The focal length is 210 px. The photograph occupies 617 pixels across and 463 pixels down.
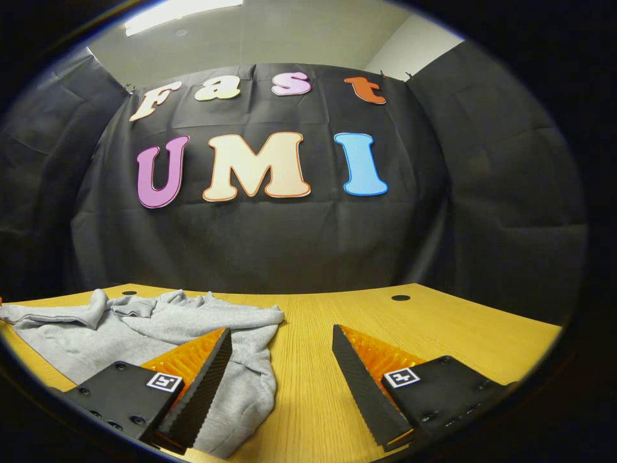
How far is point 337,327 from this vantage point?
0.140m

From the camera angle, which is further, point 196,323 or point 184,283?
point 184,283

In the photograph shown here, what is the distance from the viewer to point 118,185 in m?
0.651

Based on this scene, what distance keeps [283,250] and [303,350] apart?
1.527 feet

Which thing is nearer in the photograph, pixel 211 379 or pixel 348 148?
pixel 211 379

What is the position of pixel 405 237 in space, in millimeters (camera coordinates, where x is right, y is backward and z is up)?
(393, -774, -25)

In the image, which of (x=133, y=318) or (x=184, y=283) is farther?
(x=184, y=283)

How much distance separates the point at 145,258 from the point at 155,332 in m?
0.591

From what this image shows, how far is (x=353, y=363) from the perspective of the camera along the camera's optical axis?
97 mm

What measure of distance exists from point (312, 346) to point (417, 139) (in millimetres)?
1037

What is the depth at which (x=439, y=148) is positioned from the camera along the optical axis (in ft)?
2.726

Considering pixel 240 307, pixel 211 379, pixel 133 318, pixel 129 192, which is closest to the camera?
pixel 211 379

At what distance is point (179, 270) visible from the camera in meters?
0.677

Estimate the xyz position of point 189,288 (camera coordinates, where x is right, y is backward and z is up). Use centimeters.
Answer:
(-45.4, -67.9, -25.1)

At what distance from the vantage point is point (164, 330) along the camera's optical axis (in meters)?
0.268

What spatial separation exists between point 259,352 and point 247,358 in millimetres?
30

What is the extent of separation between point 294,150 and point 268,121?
0.196 metres

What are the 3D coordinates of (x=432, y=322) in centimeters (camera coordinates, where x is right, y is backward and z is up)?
(27.3, -34.1, -21.2)

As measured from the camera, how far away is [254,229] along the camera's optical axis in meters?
0.707

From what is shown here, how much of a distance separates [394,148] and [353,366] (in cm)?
94.3

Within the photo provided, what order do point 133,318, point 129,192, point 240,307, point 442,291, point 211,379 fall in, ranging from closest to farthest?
point 211,379 → point 133,318 → point 240,307 → point 129,192 → point 442,291

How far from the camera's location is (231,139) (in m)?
0.709

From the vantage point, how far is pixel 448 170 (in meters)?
0.800
